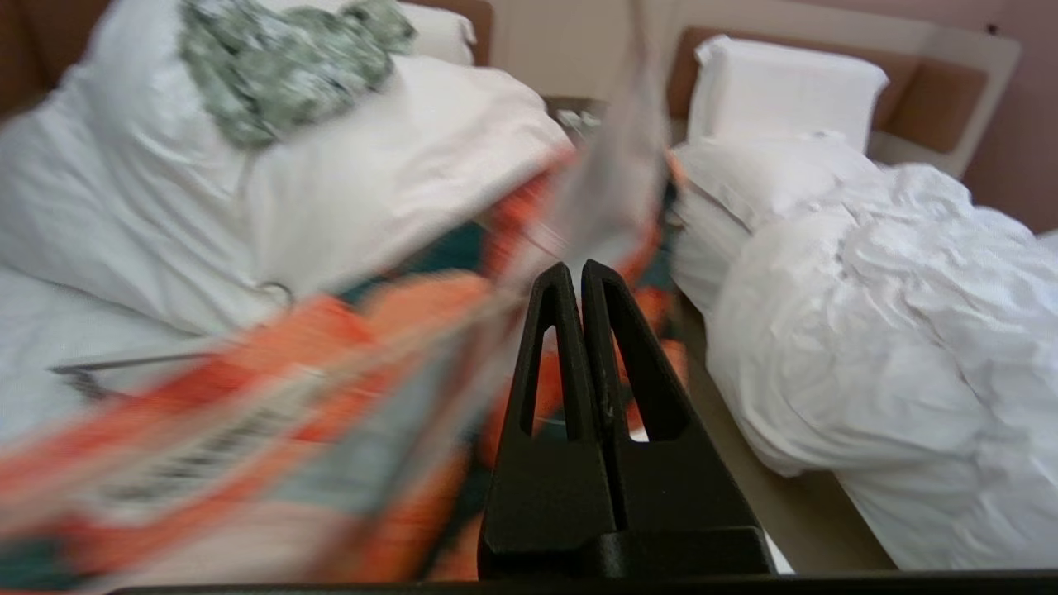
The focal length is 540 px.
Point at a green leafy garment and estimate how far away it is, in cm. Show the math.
Pixel: (284, 67)
Endpoints: (192, 74), (390, 74)
Span in pixels = 390 − 192 = 198 px
True span ≈ 29.3 cm
Distance = focal length × true span ÷ span in pixels = 540 × 29.3 ÷ 198 = 79.9 cm
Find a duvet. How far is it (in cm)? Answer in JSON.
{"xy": [883, 331], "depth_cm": 102.5}
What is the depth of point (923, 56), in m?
1.922
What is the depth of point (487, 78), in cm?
116.2
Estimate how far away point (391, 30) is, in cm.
102.2
